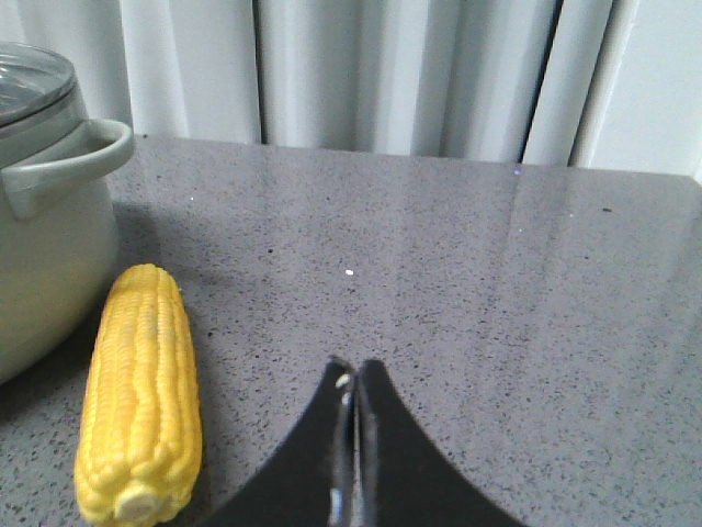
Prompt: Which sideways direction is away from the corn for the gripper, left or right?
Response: right

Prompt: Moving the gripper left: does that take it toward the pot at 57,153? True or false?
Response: true

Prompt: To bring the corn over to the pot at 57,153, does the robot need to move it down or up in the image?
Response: up

